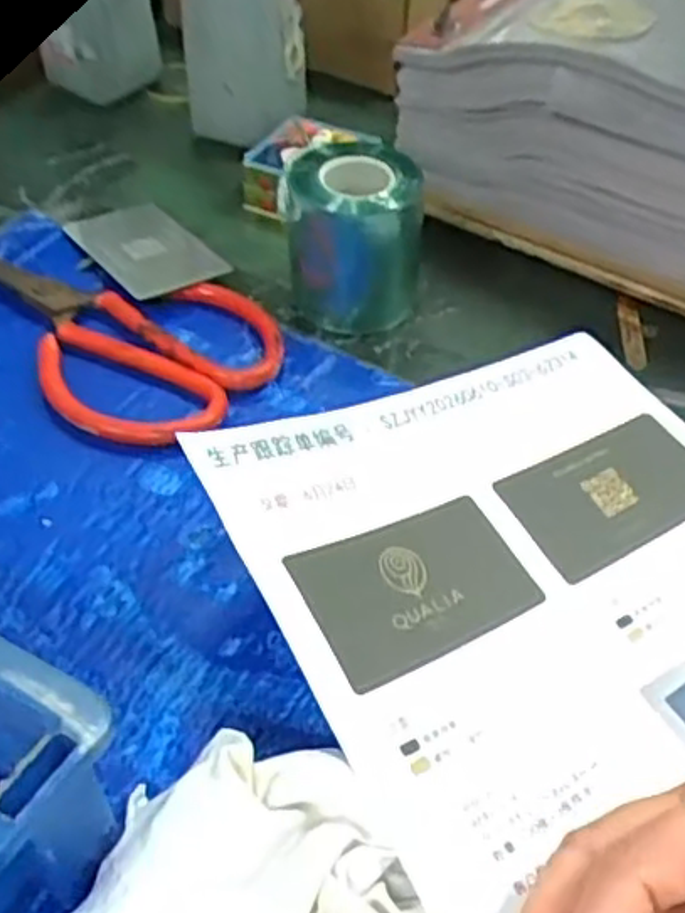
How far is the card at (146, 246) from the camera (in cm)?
47.3
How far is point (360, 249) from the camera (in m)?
0.413
